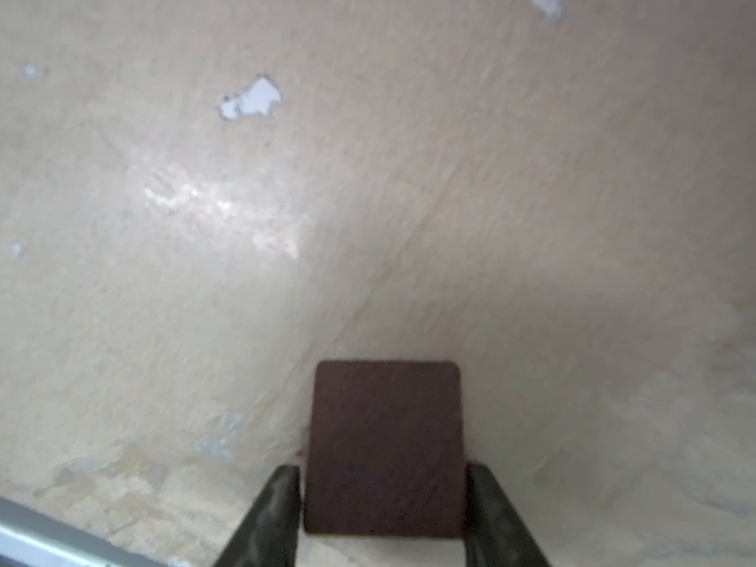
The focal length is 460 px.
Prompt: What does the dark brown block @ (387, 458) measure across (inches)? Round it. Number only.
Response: 1

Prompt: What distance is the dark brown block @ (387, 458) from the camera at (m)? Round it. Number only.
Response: 0.09

